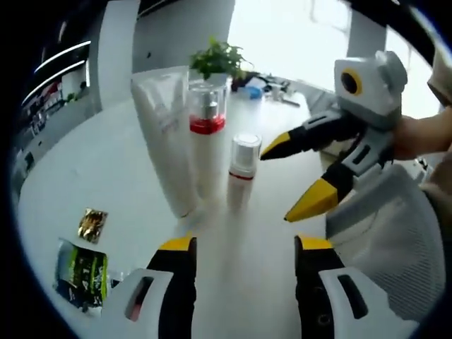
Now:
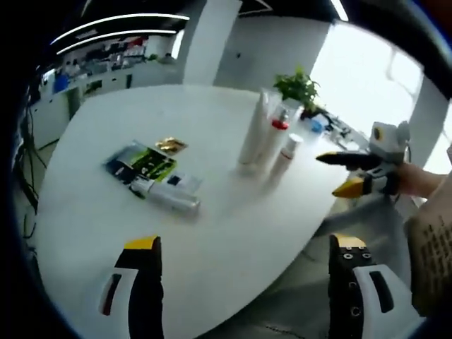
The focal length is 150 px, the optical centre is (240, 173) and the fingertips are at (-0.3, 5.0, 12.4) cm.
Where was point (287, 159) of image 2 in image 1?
[246, 181]
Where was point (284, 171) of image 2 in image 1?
[248, 196]
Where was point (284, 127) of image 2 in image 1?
[219, 124]
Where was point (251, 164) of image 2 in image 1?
[195, 207]
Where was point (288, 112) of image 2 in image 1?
[215, 95]
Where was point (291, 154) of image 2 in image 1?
[250, 172]
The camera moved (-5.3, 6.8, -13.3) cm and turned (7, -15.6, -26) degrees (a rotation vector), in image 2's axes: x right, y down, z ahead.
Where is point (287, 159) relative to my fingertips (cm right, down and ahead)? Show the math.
In image 1: (246, 181)
Lens distortion: small
Corrected for the turn = (246, 181) rotated by (-7, 15.6, 26) degrees = (279, 211)
Shift in y = 211 - 159 = 52 px
Pixels from centre = 211 - 173 = 38 px
Depth = (focal length · move down - pixels from centre · move ahead) / shift = (150 · 6.8 - 38 · (-13.3)) / 52 = (1020 - (-505.4)) / 52 = 1525.4 / 52 = 29.3 cm
Right of the camera ≈ 9.5 cm
Down from the camera ≈ -2.9 cm
Offset = (right, down, depth) - fingertips = (9.5, -2.9, 29.3) - (-0.3, 5.0, 12.4) = (9.8, -7.9, 16.9) cm
Between the fingers? no
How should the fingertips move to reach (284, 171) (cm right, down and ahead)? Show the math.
In image 1: (248, 196)
Lens distortion: small
Corrected for the turn = (248, 196) rotated by (-7, 15.6, 26) degrees = (274, 227)
Shift in y = 227 - 171 = 56 px
Pixels from centre = 227 - 173 = 54 px
Depth = (focal length · move down - pixels from centre · move ahead) / shift = (150 · 6.8 - 54 · (-13.3)) / 56 = (1020 - (-718.2)) / 56 = 1738.2 / 56 = 31.0 cm
Right of the camera ≈ 9.4 cm
Down from the camera ≈ -0.5 cm
Offset = (right, down, depth) - fingertips = (9.4, -0.5, 31.0) - (-0.3, 5.0, 12.4) = (9.7, -5.5, 18.6) cm
Between the fingers? no
